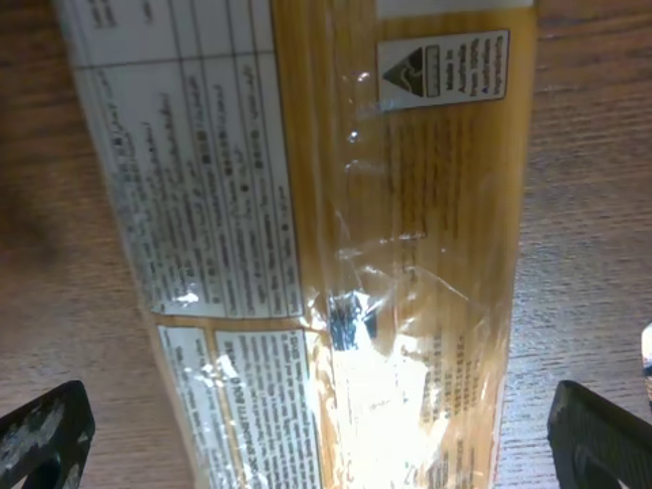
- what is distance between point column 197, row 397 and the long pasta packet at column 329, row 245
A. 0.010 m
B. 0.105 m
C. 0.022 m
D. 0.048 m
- D.
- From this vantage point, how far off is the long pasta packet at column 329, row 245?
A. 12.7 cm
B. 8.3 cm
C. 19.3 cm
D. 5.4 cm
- B.
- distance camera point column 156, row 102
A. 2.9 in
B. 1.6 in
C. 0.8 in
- A.
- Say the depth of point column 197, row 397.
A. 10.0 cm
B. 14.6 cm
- A.
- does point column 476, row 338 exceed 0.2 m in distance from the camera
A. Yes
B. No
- B.
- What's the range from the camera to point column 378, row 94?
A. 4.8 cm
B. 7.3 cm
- B.
